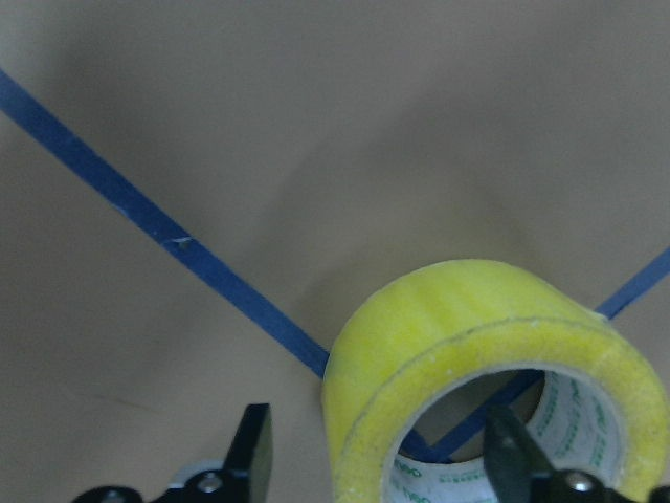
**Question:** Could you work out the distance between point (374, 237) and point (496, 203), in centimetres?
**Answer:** 4.4

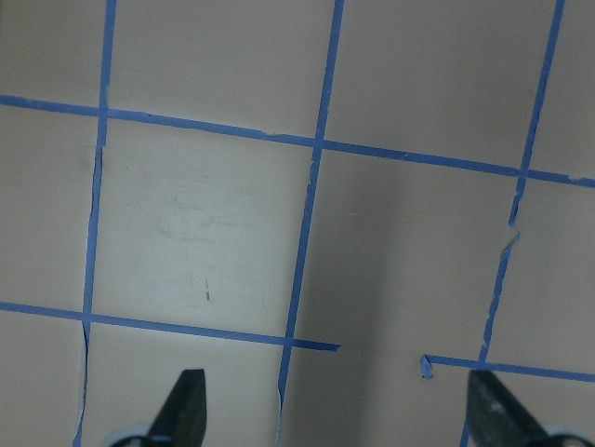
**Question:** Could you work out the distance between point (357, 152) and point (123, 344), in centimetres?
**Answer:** 35.4

